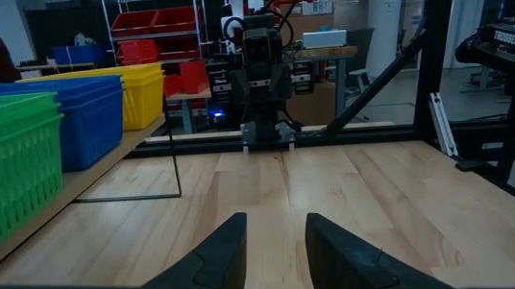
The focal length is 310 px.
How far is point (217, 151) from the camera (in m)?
0.764
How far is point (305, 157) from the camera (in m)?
0.683
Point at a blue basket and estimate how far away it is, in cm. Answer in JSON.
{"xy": [74, 54], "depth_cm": 423.8}
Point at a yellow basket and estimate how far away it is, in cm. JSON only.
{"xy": [142, 77], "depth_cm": 39.8}
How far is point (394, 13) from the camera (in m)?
4.048
